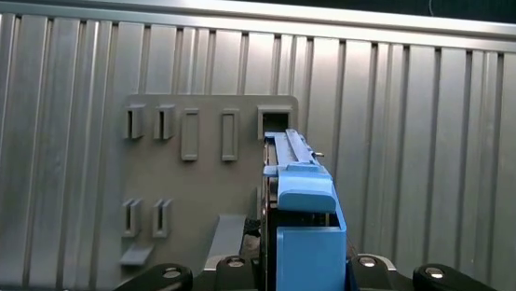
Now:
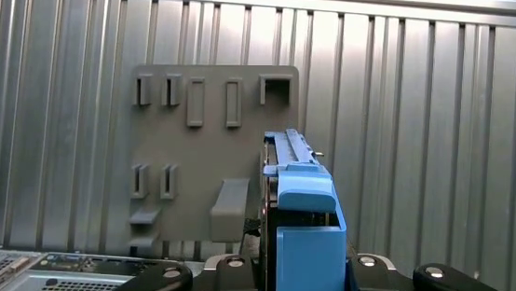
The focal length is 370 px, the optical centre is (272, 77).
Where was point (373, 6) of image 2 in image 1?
[376, 32]
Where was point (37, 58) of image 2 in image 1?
[24, 87]
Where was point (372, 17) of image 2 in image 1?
[374, 43]
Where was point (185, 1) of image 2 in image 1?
[179, 27]
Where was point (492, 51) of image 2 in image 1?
[500, 79]
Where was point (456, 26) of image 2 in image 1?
[463, 53]
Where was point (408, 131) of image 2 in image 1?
[412, 163]
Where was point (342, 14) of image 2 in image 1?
[343, 40]
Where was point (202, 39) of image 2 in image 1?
[197, 68]
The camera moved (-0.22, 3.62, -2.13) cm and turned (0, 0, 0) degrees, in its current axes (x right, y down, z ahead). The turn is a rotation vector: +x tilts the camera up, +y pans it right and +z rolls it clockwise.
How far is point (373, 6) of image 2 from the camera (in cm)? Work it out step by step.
Same point in image 1: (376, 32)
Lens distortion: small
Corrected for the turn = (376, 32) rotated by (0, 0, 0) degrees = (376, 32)
Shift in y = 32 - 6 = 26 px
Pixels from centre = 32 - 77 = -45 px
Depth = (focal length * move down - pixels from centre * move ahead) / shift = (370 * 3.62 - (-45) * (-2.13)) / 26 = (1339.4 - 95.85) / 26 = 1243.55 / 26 = 47.8 cm
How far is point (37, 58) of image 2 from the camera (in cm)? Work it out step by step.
Same point in image 1: (24, 87)
Lens distortion: small
Corrected for the turn = (24, 87) rotated by (0, 0, 0) degrees = (24, 87)
Shift in y = 87 - 58 = 29 px
Pixels from centre = 87 - 77 = 10 px
Depth = (focal length * move down - pixels from centre * move ahead) / shift = (370 * 3.62 - 10 * (-2.13)) / 29 = (1339.4 - (-21.3)) / 29 = 1360.7 / 29 = 46.9 cm
